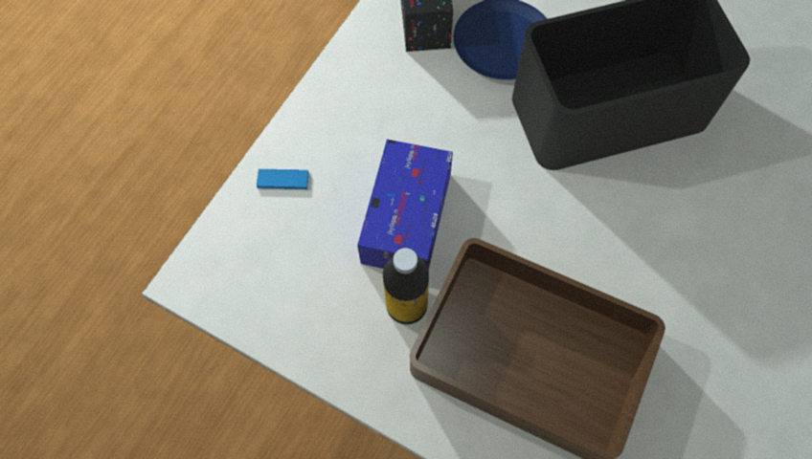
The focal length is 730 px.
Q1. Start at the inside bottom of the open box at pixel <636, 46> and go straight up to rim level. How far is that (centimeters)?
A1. 15.8 centimetres

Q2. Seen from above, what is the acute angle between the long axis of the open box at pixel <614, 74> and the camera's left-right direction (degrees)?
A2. 16°

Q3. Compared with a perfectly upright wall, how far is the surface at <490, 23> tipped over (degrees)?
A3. 90°

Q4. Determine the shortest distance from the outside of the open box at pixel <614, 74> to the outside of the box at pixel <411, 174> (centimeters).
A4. 14.1 centimetres

